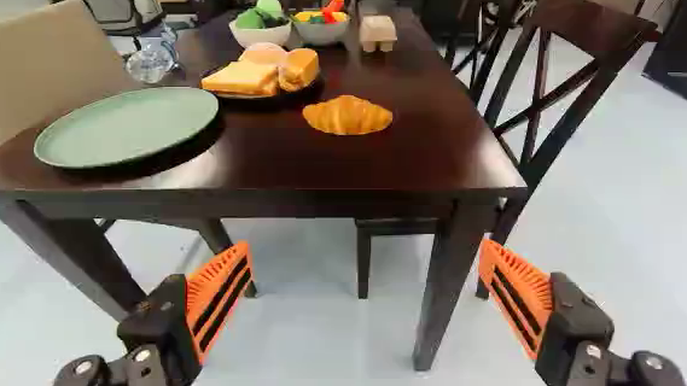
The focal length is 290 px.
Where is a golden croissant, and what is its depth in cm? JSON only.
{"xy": [348, 116], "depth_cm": 43.8}
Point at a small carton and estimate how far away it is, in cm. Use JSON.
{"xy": [378, 33], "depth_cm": 75.3}
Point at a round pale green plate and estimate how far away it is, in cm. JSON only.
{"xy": [131, 129], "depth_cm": 46.0}
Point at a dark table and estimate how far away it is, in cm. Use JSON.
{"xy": [366, 168], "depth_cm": 38.9}
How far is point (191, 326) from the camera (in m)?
0.119
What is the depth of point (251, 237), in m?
1.189
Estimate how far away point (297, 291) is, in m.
1.004
